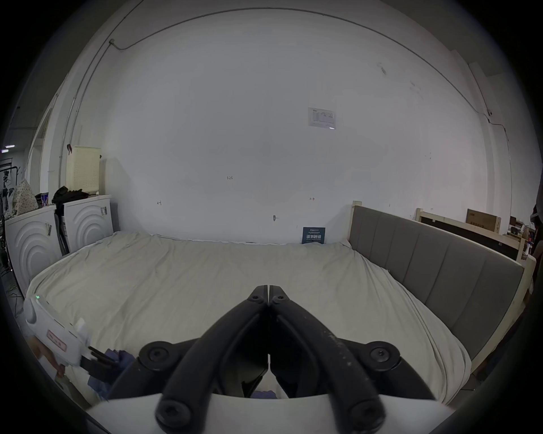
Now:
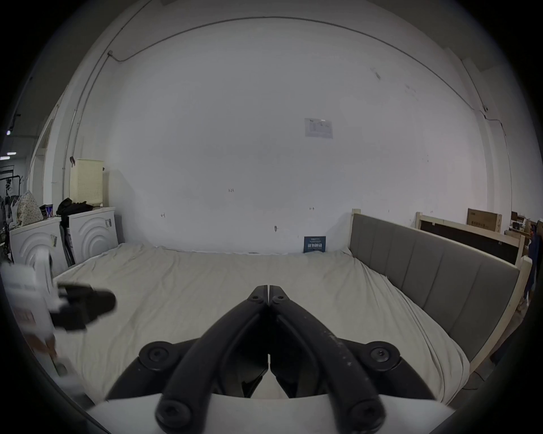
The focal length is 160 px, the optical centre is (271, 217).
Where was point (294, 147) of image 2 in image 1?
[296, 135]
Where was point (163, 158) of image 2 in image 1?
[161, 145]
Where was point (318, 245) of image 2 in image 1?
[317, 236]
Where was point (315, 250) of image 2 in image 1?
[314, 241]
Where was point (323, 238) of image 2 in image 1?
[322, 229]
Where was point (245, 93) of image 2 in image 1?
[248, 80]
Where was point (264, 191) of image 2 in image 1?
[263, 179]
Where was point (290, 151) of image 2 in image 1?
[291, 139]
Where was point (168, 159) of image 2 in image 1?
[166, 146]
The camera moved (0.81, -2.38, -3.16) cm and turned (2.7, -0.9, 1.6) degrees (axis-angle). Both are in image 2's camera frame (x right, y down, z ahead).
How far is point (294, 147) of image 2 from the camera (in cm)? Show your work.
Match in image 1: (296, 135)
Lens distortion: too large to triangulate
Depth by eye ≈ 112.9 cm
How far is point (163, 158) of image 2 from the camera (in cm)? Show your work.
Match in image 1: (161, 145)
Lens distortion: too large to triangulate
Depth by eye ≈ 112.3 cm
